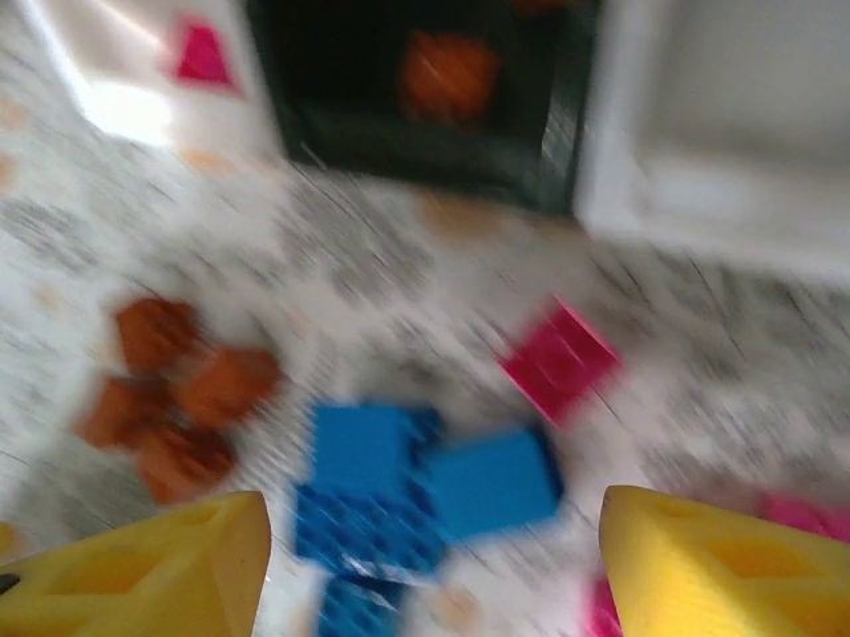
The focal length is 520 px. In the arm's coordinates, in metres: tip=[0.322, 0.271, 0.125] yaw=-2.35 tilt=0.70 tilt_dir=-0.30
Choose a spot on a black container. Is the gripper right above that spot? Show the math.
Black container: at (332, 53)
Spot straight below the gripper: (522, 466)
Error right in the picture ≈ -0.063 m
Error up in the picture ≈ 0.157 m
Picture right, in the arm's axes = (cos(yaw), sin(yaw)) = (cos(-2.35), sin(-2.35)) = (-0.703, -0.711)
Picture up, in the arm's axes = (-sin(yaw), cos(yaw)) = (0.711, -0.703)
Move = error right · picture right + error up · picture up = -0.063 · (-0.703, -0.711) + 0.157 · (0.711, -0.703) = (0.156, -0.066) m
New position = tip + move = (0.322, 0.271) + (0.156, -0.066) = (0.478, 0.205) m
Length of the move = √(0.156² + (-0.066)²) = 0.169 m
Lined up (within 0.02 m)? 0.169 ≥ 0.02, so no
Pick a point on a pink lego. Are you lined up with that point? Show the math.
Pink lego: at (555, 365)
Spot straight below the gripper: (522, 466)
Error right in the picture ≈ 0.012 m
Error up in the picture ≈ 0.032 m
Picture right, in the arm's axes = (cos(yaw), sin(yaw)) = (cos(-2.35), sin(-2.35)) = (-0.703, -0.711)
Picture up, in the arm's axes = (-sin(yaw), cos(yaw)) = (0.711, -0.703)
Move = error right · picture right + error up · picture up = 0.012 · (-0.703, -0.711) + 0.032 · (0.711, -0.703) = (0.014, -0.031) m
New position = tip + move = (0.322, 0.271) + (0.014, -0.031) = (0.336, 0.240) m
Length of the move = √(0.014² + (-0.031)²) = 0.034 m
Lined up (within 0.02 m)? 0.034 ≥ 0.02, so no
